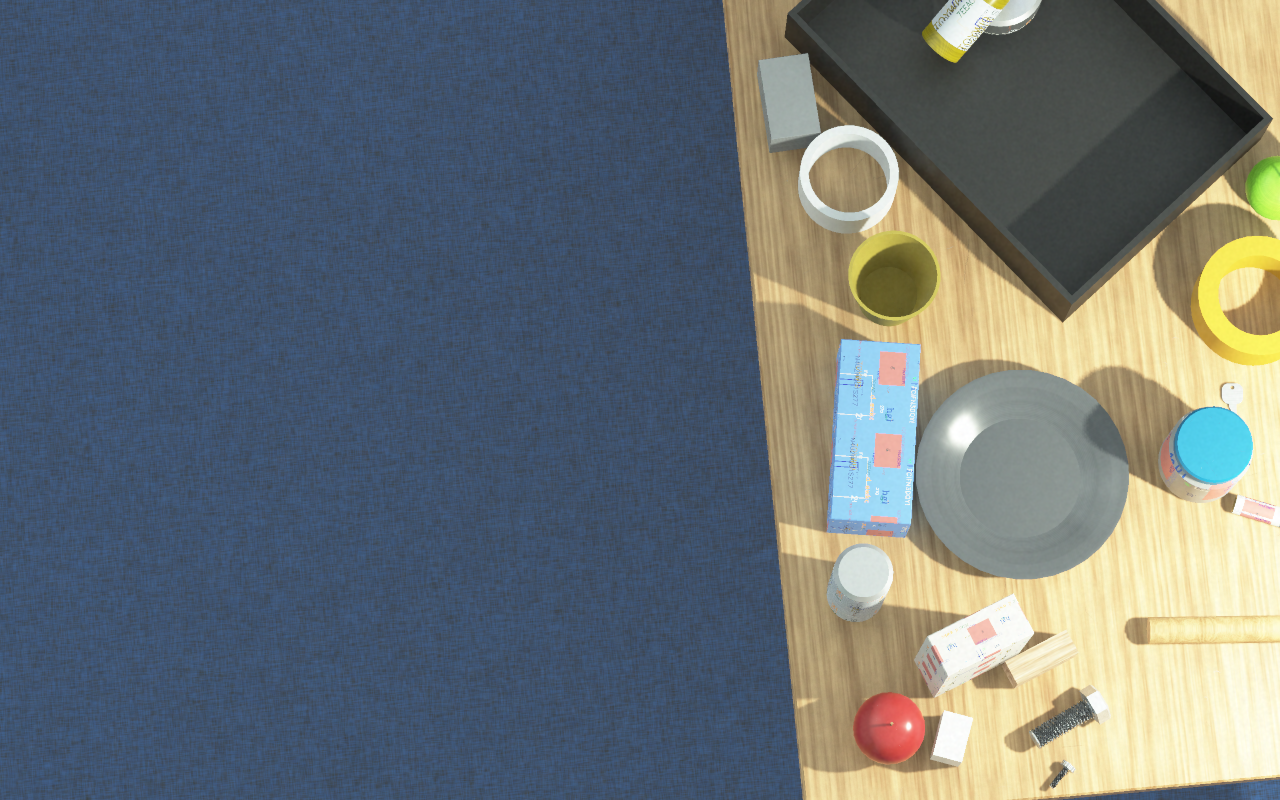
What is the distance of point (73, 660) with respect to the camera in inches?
164.30

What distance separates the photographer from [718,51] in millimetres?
4315

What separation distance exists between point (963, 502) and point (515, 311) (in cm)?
96.2

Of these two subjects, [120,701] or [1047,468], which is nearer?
[1047,468]

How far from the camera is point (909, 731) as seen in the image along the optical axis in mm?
3329

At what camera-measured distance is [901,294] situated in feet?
11.359

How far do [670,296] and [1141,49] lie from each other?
89.3 centimetres

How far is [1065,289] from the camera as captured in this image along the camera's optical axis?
3390 mm

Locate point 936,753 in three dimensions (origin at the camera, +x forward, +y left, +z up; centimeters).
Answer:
(334.0, -26.8, -31.9)

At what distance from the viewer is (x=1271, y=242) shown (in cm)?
342.7

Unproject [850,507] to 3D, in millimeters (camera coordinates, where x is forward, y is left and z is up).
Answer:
(3348, -191, -97)

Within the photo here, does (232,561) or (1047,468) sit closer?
(1047,468)

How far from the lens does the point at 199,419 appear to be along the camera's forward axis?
4.228m

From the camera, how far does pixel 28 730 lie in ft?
13.641

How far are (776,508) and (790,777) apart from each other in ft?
2.593

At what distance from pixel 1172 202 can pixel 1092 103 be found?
0.397 feet
